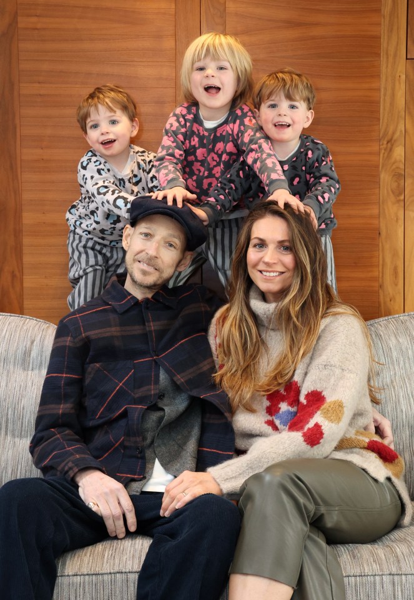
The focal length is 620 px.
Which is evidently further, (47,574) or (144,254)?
(144,254)

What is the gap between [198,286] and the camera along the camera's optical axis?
80.9 inches

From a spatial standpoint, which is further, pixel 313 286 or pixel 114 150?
pixel 114 150

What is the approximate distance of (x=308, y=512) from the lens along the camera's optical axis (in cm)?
142

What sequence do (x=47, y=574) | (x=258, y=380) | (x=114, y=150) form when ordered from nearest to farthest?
1. (x=47, y=574)
2. (x=258, y=380)
3. (x=114, y=150)

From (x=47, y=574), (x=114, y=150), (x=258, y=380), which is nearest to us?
(x=47, y=574)

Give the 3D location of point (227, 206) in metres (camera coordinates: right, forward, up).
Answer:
(0.07, 2.18, 0.33)

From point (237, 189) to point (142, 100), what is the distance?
24.7 inches

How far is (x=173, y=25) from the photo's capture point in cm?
249

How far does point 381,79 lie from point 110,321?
155 cm

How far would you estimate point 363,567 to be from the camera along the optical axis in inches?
57.4

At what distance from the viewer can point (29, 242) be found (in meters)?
2.56

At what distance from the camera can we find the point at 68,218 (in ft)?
8.00

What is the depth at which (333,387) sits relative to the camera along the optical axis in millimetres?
1607

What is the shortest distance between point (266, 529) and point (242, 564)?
0.29 feet

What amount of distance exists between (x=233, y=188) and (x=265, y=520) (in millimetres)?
1215

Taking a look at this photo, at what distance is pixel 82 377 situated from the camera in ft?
5.92

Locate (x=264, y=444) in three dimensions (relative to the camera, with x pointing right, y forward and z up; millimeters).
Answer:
(149, 1606, -372)

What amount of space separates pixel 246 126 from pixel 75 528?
4.76ft

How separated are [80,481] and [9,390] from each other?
1.82 ft

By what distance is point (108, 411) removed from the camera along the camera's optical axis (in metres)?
1.77

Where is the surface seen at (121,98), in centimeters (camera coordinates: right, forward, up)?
(-32, 229, 74)

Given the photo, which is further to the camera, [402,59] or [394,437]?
[402,59]
